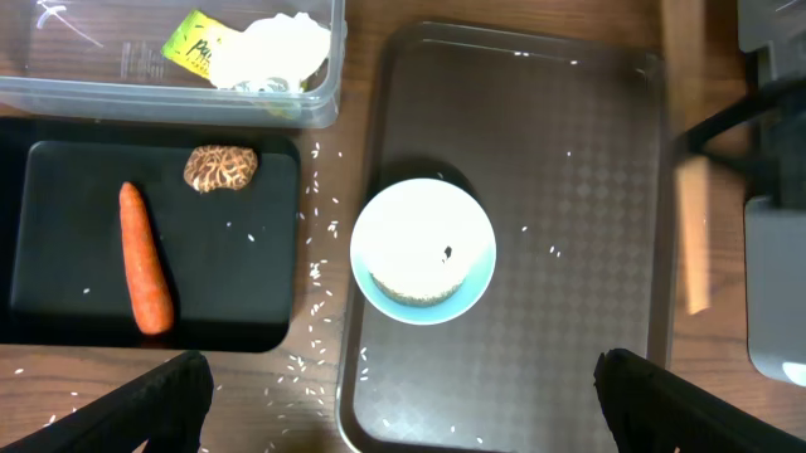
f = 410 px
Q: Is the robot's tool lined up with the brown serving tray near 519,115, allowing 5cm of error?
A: No.
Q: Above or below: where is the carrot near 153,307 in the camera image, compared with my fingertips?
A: Above.
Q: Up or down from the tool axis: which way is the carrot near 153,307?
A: down
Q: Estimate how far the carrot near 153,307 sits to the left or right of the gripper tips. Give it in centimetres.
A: left by 21.4
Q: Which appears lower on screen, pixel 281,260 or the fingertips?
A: The fingertips.
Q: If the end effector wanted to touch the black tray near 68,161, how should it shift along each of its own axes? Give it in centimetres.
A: left by 31.1, down by 3.8 and forward by 29.0
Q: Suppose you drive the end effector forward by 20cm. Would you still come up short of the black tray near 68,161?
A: Yes.
